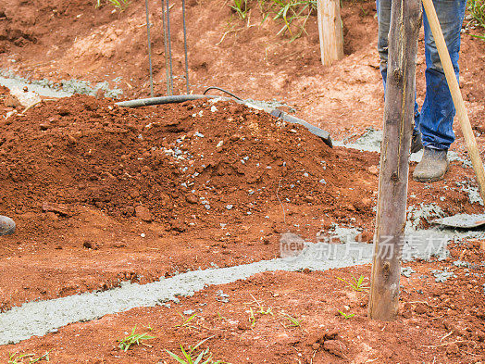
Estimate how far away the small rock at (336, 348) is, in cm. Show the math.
Edge pixels: (323, 342), (346, 352)
Real span: about 8.9 cm
Span in the image = sqrt((346 - 323)^2 + (352 - 342)^2) = 25 px
Focal length: about 1660 px
Depth = focal length * real span / span in the image = 1660 * 8.9 / 25 = 591.0 cm
